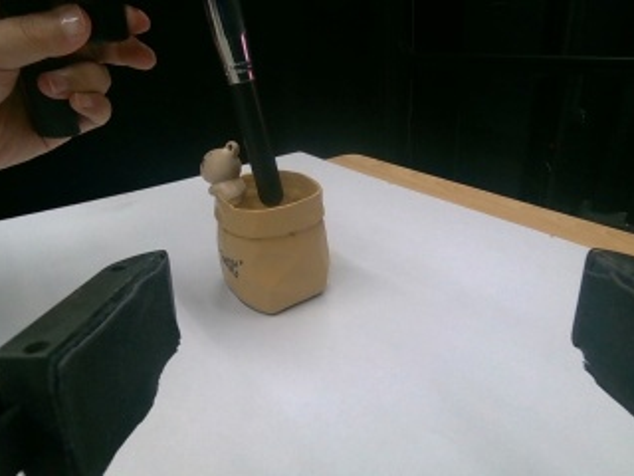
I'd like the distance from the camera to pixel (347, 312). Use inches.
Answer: 11.4in, roughly.
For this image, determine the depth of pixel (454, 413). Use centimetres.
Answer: 20.9cm.
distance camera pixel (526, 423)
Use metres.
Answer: Looks like 0.202m.
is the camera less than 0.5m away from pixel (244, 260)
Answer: yes
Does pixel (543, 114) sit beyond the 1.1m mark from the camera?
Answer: yes
